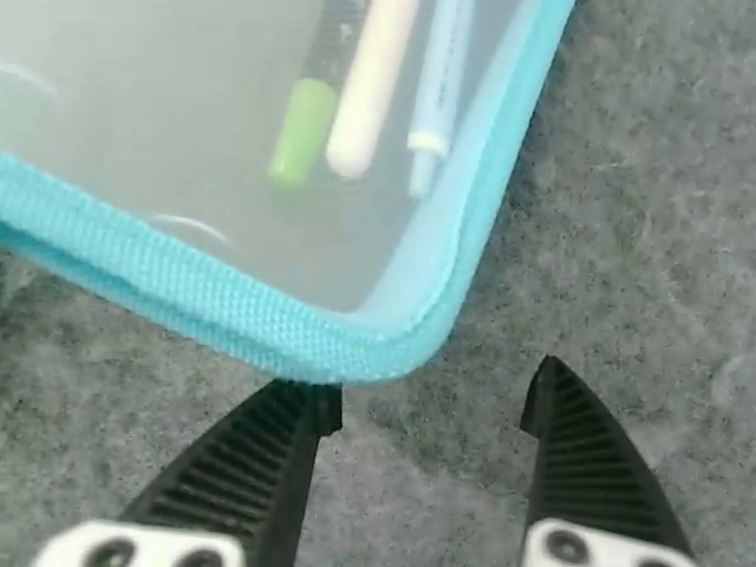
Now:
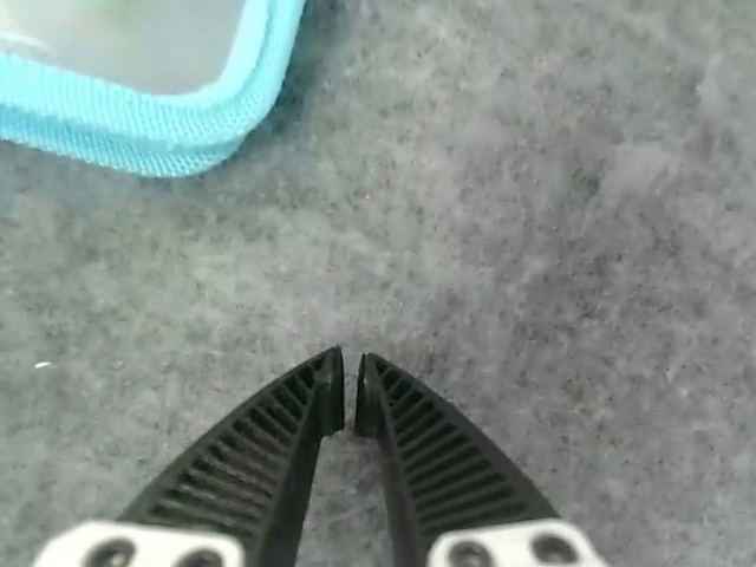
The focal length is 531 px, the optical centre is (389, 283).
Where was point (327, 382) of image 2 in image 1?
on the gripper
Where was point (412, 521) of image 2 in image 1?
on the gripper
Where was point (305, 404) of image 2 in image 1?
on the gripper
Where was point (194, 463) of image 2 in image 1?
on the gripper
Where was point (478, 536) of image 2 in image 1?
on the gripper
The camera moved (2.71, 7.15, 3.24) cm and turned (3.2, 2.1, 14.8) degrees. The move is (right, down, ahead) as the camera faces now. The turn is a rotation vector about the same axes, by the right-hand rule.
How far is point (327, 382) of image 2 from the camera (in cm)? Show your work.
Match in image 1: it moves with the camera, so can't triangulate
Depth by eye ~ 12.0 cm
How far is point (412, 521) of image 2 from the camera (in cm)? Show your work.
Match in image 1: it moves with the camera, so can't triangulate
Depth by eye ~ 8.3 cm
